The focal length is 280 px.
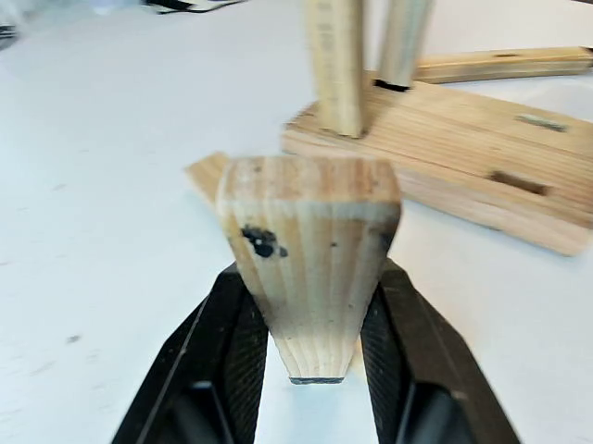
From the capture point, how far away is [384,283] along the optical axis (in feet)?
0.227

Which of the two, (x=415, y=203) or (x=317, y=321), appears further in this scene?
(x=415, y=203)

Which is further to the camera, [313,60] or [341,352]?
[313,60]

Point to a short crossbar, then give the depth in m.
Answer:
(311,264), 0.059 m

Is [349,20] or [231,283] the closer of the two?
[231,283]

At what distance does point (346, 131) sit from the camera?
0.230 metres

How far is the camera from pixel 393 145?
23.0 cm

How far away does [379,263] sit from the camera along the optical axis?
58 millimetres

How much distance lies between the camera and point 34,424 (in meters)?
0.141

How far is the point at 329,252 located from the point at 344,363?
69 mm

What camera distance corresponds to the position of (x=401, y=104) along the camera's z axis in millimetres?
268

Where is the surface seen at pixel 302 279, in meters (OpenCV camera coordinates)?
(0.000, 0.009, 0.062)

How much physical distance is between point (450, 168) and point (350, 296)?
186 millimetres

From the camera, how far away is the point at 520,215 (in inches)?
7.20

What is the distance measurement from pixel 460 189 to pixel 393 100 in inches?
5.10

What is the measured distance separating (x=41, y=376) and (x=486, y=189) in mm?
297

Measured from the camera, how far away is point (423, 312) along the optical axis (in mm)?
62

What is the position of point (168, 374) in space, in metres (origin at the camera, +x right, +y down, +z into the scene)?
(-0.027, 0.027, 0.055)
